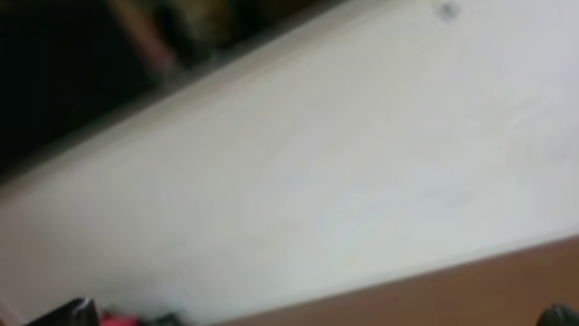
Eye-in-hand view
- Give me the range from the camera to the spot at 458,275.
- 60.3 centimetres.
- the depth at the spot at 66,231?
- 83.2 centimetres.
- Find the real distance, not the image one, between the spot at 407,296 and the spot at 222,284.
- 31.9 centimetres.
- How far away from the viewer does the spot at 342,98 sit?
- 56.0 centimetres.
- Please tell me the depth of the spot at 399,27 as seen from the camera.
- 49.6 centimetres.
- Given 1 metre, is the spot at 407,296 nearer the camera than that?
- Yes.
